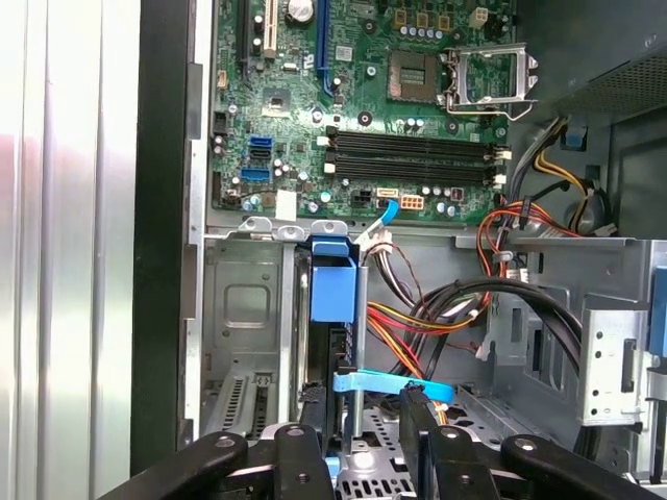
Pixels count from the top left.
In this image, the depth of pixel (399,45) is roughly 0.34m.
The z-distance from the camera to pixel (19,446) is 0.33m.
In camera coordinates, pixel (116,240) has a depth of 0.33m.
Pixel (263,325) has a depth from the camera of 0.35m.
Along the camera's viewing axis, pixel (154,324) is 0.17m out.
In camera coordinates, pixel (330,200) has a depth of 0.33m.
